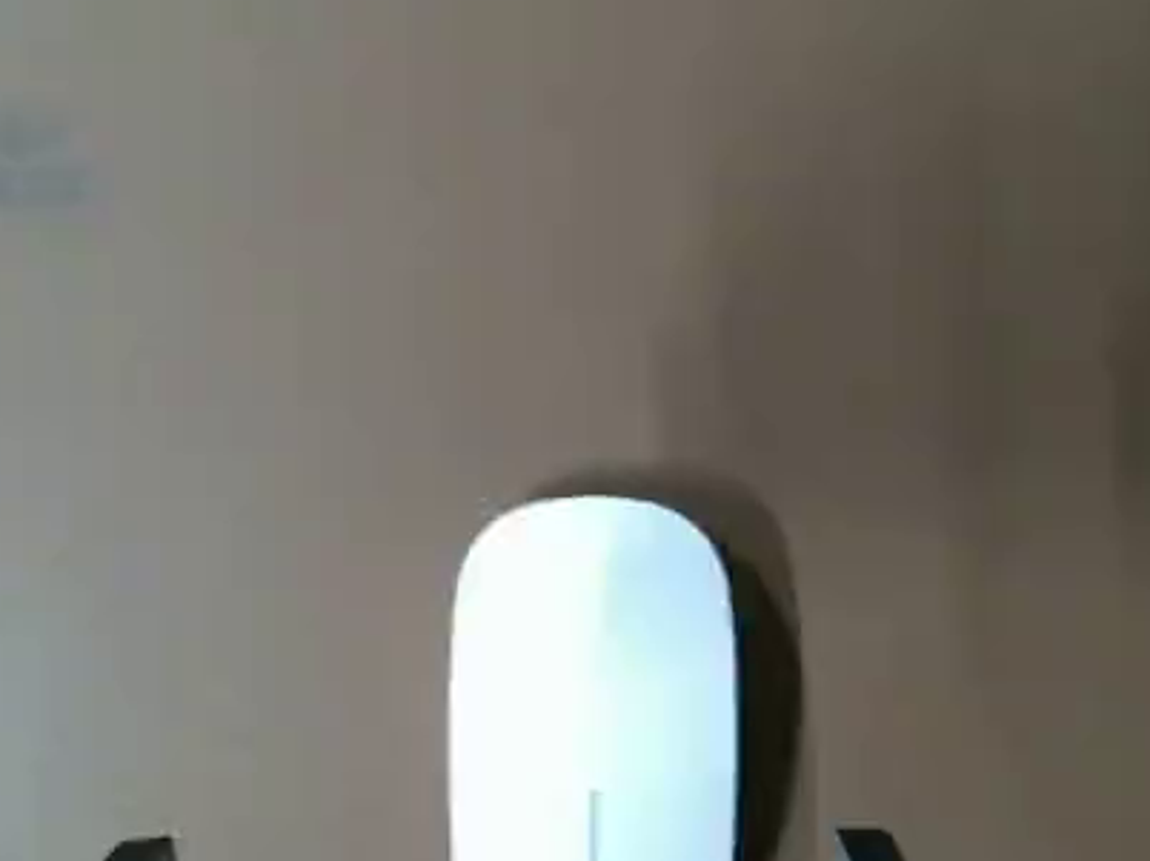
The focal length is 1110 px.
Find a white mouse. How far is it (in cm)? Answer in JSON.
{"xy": [593, 639], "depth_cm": 22.3}
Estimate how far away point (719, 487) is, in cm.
23.9
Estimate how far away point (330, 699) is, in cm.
24.3
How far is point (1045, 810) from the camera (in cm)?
24.7
